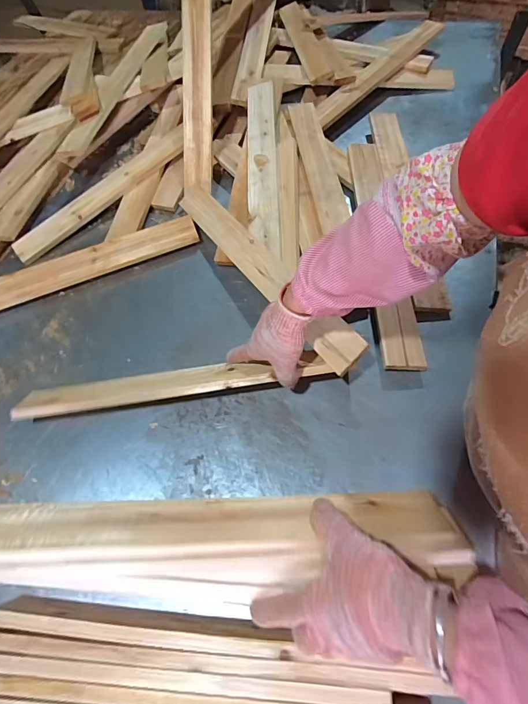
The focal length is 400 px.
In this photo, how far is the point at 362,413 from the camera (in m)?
0.608

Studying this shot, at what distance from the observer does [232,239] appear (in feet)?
2.265

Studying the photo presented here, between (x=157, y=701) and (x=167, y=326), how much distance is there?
0.449 meters

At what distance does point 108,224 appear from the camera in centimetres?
78.8

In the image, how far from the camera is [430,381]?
0.610m

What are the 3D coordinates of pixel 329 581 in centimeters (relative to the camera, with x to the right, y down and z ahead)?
(6.2, 20.3, 41.7)

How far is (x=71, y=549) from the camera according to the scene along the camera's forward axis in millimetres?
428

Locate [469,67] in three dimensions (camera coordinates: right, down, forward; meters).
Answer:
(0.499, -0.691, 0.831)

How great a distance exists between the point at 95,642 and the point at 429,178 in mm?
569

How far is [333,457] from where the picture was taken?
589mm

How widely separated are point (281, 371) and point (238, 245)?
265 mm

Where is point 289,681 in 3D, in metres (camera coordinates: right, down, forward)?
(0.026, 0.311, 0.462)

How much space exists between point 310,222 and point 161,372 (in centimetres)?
36.8

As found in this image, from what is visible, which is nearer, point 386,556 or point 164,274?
point 386,556

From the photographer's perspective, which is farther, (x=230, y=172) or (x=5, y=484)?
(x=230, y=172)

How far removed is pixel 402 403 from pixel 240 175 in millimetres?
508

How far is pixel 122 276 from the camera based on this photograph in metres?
0.730

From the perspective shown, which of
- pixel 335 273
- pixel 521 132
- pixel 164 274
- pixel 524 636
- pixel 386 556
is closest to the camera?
pixel 521 132

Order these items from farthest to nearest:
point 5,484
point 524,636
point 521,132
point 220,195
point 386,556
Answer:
point 220,195 > point 5,484 > point 386,556 > point 524,636 > point 521,132

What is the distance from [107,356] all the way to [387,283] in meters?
0.466

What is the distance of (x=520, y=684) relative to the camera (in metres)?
0.326

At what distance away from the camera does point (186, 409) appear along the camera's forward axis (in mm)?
632

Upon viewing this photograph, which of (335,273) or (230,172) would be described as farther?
(230,172)
